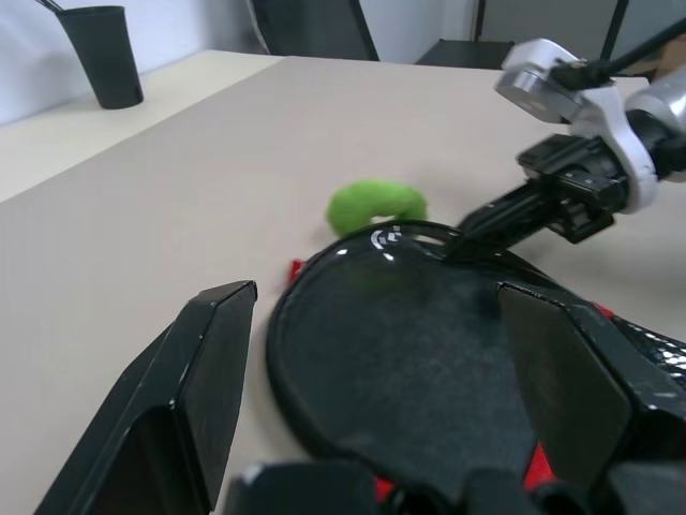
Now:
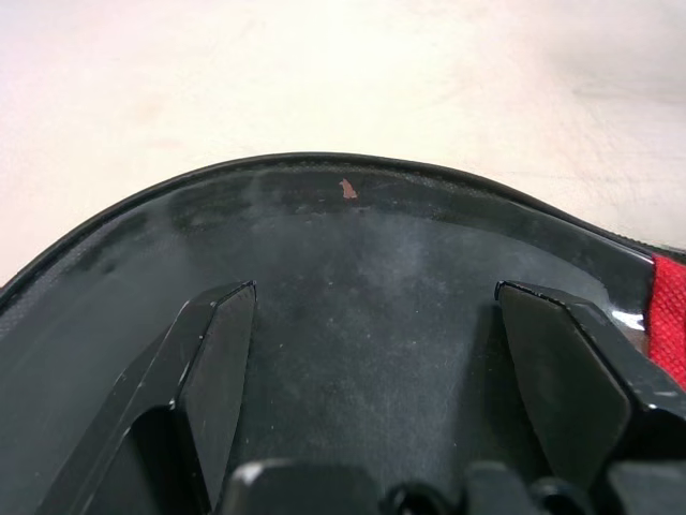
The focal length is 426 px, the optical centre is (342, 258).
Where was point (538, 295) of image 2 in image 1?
on the gripper
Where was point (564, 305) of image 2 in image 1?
on the gripper
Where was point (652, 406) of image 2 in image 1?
on the gripper
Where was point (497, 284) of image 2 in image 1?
on the gripper
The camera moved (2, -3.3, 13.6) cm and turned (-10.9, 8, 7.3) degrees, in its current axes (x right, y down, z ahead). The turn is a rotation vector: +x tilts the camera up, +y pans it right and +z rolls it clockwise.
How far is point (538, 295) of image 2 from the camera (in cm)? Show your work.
In image 1: it moves with the camera, so can't triangulate
Depth by eye ≈ 8.6 cm
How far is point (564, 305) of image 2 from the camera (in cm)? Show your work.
In image 1: it moves with the camera, so can't triangulate
Depth by eye ≈ 7.6 cm
